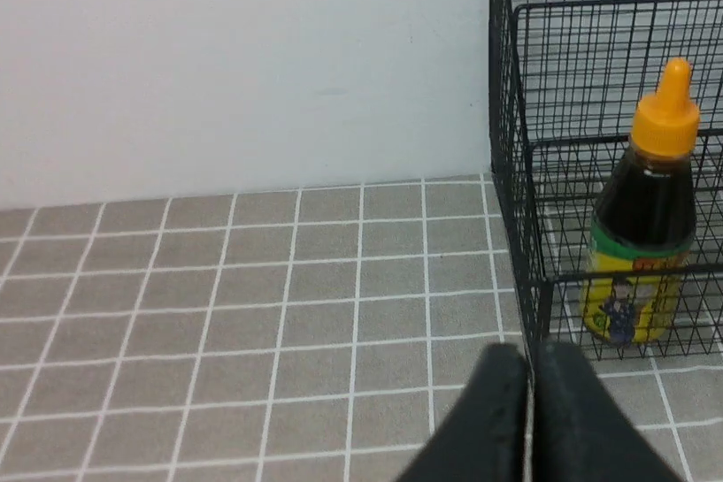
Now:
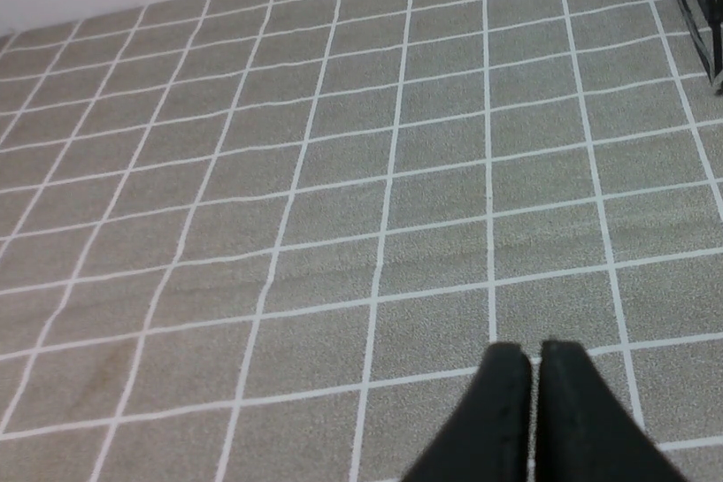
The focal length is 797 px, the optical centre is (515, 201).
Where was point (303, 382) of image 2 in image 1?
out of view
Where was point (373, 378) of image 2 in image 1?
out of view
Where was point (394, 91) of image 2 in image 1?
[271, 358]
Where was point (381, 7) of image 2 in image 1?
[266, 254]
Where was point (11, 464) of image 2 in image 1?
out of view
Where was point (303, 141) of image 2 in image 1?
[185, 406]
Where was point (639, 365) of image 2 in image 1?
out of view
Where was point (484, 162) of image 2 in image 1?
[343, 455]
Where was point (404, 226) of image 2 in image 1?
out of view
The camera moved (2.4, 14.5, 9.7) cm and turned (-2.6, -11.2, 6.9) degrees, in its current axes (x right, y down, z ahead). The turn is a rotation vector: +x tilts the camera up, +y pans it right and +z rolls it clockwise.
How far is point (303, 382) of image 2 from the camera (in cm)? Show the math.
In image 1: out of view, so can't triangulate
Estimated depth: about 28.8 cm
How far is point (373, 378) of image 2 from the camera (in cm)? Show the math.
In image 1: out of view, so can't triangulate
Estimated depth: about 28.5 cm
